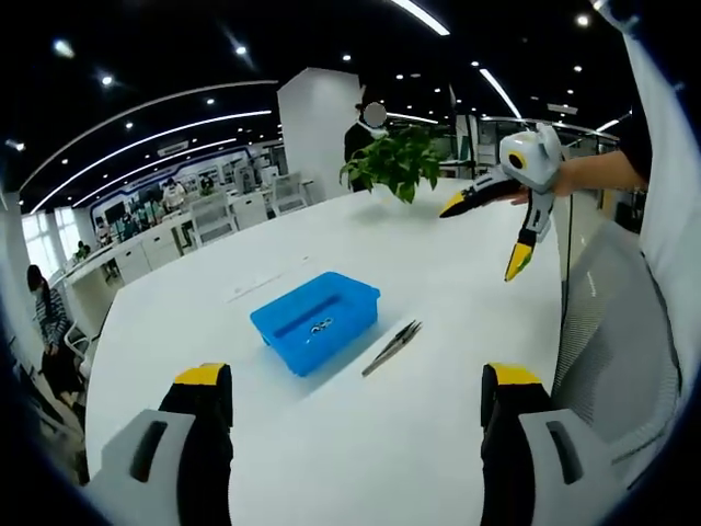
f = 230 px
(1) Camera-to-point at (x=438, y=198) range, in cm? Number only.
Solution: 110.7
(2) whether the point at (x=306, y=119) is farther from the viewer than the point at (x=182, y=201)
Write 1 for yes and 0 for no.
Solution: 0
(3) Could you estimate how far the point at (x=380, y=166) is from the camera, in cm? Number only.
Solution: 77.9
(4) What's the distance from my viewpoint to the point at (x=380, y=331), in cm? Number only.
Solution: 33.4
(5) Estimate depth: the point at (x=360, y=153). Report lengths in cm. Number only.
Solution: 89.2
